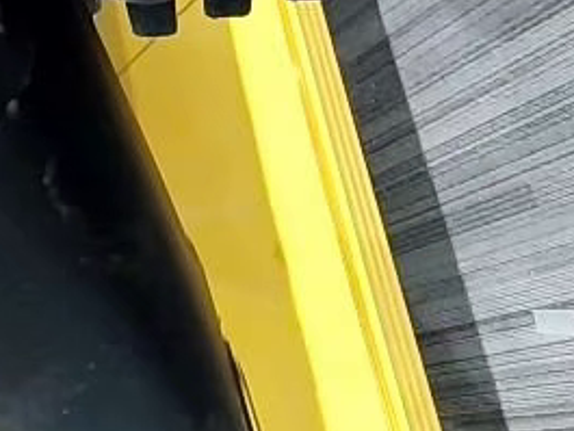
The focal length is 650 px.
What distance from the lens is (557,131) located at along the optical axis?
0.790 metres

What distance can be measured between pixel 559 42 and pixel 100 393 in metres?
0.811

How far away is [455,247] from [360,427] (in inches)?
11.53

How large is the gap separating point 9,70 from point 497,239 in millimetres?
831

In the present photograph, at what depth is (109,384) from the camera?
0.231 feet

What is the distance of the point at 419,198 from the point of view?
907mm

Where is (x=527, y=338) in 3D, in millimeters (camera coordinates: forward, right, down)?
(813, 266, 137)

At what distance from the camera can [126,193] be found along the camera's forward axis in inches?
2.49

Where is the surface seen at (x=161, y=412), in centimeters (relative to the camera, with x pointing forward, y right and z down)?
(7.6, -1.5, 2.3)

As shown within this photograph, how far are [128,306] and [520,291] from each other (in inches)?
31.64

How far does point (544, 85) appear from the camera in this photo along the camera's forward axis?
79.8cm

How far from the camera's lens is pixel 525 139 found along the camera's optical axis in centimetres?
81.4

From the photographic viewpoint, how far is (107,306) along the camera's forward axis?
0.213 ft

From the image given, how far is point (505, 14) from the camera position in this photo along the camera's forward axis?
32.62 inches

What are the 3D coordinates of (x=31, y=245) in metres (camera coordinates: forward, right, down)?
(0.058, -0.024, 0.003)

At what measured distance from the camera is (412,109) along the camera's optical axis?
0.911 m
